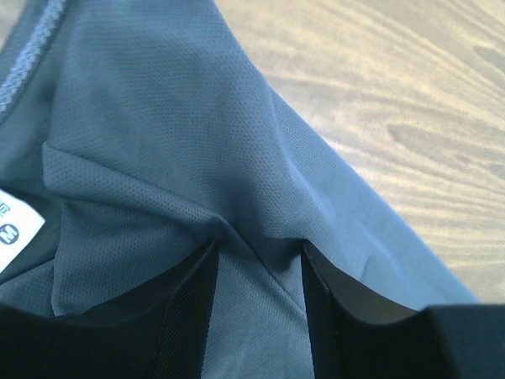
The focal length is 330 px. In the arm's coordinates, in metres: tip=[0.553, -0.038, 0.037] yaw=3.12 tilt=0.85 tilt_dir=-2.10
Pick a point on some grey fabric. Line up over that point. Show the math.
Grey fabric: pixel (148, 140)
Spot straight below the gripper: (254, 245)
Error right in the image ≈ -0.044 m
Error up in the image ≈ 0.047 m
Image right, in the arm's axes = (cos(yaw), sin(yaw)) = (cos(3.12), sin(3.12)) = (-1.000, 0.022)
Image up, in the arm's axes = (-sin(yaw), cos(yaw)) = (-0.022, -1.000)
Move = error right · image right + error up · image up = -0.044 · (-1.000, 0.022) + 0.047 · (-0.022, -1.000) = (0.043, -0.048) m
New position = tip + move = (0.553, -0.038) + (0.043, -0.048) = (0.596, -0.086) m
Length of the move = √(0.043² + (-0.048)²) = 0.064 m
Already lined up (within 0.02 m)? 0.064 ≥ 0.02, so no
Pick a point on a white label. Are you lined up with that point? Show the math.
White label: pixel (21, 222)
Spot straight below the gripper: (254, 245)
Error right in the image ≈ -0.086 m
Error up in the image ≈ 0.019 m
Image right, in the arm's axes = (cos(yaw), sin(yaw)) = (cos(3.12), sin(3.12)) = (-1.000, 0.022)
Image up, in the arm's axes = (-sin(yaw), cos(yaw)) = (-0.022, -1.000)
Move = error right · image right + error up · image up = -0.086 · (-1.000, 0.022) + 0.019 · (-0.022, -1.000) = (0.086, -0.021) m
New position = tip + move = (0.553, -0.038) + (0.086, -0.021) = (0.639, -0.059) m
Length of the move = √(0.086² + (-0.021)²) = 0.089 m
Lined up (within 0.02 m)? 0.089 ≥ 0.02, so no
